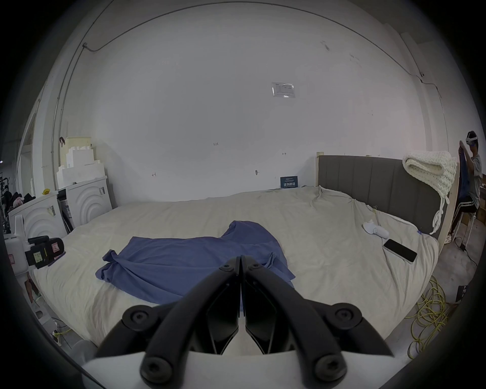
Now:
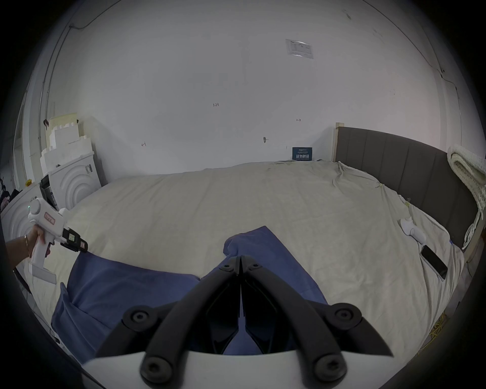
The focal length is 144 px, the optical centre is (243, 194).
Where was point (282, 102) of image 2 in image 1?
[270, 140]
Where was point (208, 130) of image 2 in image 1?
[209, 165]
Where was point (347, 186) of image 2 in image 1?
[322, 204]
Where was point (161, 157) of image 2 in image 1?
[169, 186]
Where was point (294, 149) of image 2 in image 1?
[281, 178]
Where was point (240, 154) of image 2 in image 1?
[236, 185]
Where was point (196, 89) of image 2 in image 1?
[199, 130]
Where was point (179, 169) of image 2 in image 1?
[185, 197]
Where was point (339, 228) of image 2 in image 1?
[307, 233]
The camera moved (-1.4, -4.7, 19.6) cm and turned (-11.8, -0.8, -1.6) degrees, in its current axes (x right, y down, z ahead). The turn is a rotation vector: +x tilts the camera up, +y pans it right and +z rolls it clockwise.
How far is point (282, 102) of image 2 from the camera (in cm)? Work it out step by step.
In image 1: (270, 140)
Lens distortion: too large to triangulate
Depth by eye ~ 89.1 cm
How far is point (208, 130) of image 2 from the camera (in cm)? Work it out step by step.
In image 1: (209, 165)
Lens distortion: too large to triangulate
Depth by eye ~ 96.3 cm
